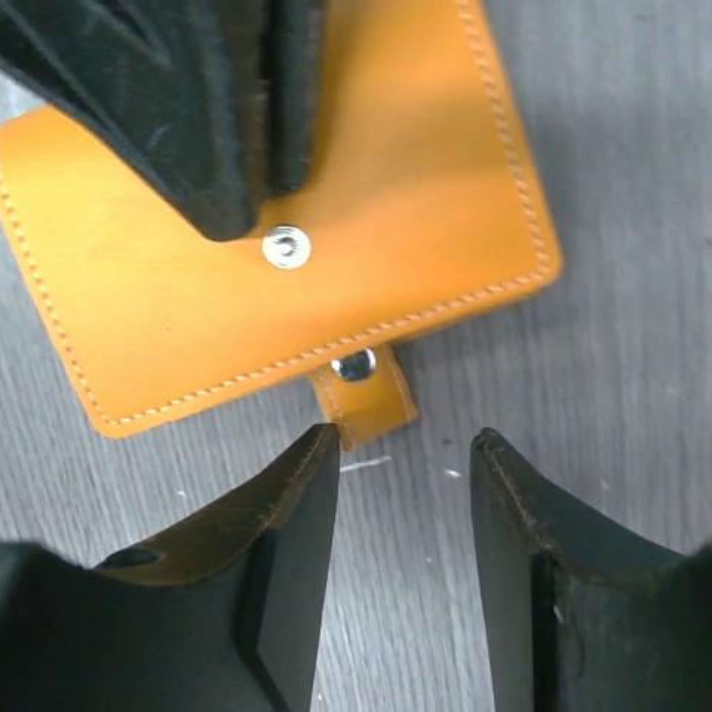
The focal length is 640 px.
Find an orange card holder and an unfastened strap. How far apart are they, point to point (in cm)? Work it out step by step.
Orange card holder: pixel (410, 241), depth ≈ 12.6 cm
Unfastened strap: pixel (371, 407), depth ≈ 15.2 cm
Gap across the image ≈ 3.6 cm
Depth gap = 15.2 − 12.6 = 2.6 cm
Straight-line distance = √(gap across the image² + depth gap²) = √(3.6² + 2.6²) = 4.4 cm
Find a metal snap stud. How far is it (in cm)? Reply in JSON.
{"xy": [288, 245], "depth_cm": 12.7}
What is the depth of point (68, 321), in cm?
13.0
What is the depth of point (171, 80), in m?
0.09
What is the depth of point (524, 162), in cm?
12.3
